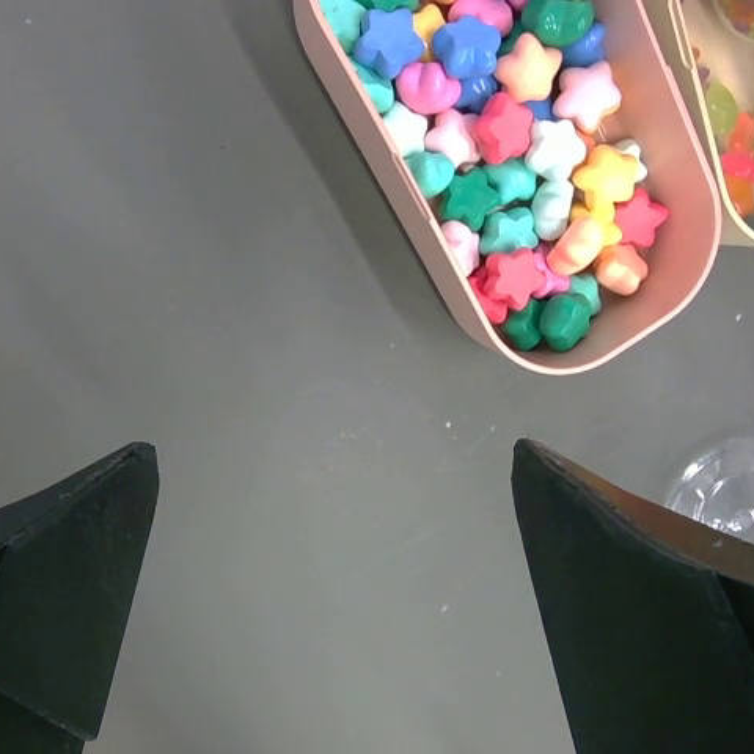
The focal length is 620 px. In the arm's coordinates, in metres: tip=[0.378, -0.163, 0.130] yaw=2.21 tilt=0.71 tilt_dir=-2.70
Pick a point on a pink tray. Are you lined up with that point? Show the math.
Pink tray: at (556, 360)
Going straight down, the gripper lands at: (291, 378)
Offset right in the picture ≈ 0.102 m
Offset up in the picture ≈ 0.009 m
Picture right, in the arm's axes = (cos(yaw), sin(yaw)) = (cos(2.21), sin(2.21)) = (-0.597, 0.803)
Picture up, in the arm's axes = (-sin(yaw), cos(yaw)) = (-0.803, -0.597)
Move = offset right * picture right + offset up * picture up = 0.102 * (-0.597, 0.803) + 0.009 * (-0.803, -0.597) = (-0.068, 0.077) m
New position = tip + move = (0.378, -0.163) + (-0.068, 0.077) = (0.310, -0.086) m
Distance to move = sqrt((-0.068)^2 + 0.077^2) = 0.103 m
Lined up (within 0.02 m)? 0.103 >= 0.02, so no
